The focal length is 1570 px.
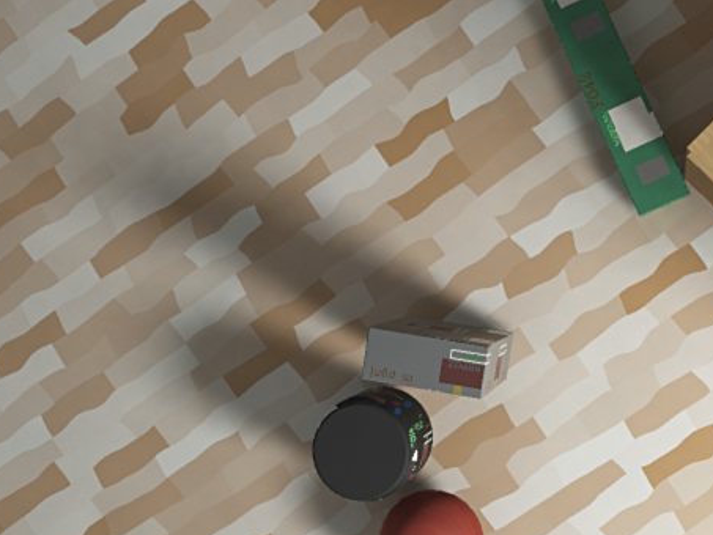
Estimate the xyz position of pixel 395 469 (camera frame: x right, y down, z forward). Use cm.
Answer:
(3.0, 15.3, 119.3)

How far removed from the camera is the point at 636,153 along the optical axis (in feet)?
4.00

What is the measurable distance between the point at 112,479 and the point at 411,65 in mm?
431

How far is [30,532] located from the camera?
4.476ft

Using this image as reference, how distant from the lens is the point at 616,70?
1.22 meters

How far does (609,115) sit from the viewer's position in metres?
1.22

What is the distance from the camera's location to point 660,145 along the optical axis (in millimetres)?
1214

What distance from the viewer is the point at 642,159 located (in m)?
1.22

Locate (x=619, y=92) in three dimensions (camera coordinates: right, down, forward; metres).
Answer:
(0.206, -0.138, 1.220)

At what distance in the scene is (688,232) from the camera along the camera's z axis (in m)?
1.25

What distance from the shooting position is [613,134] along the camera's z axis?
122.1 centimetres
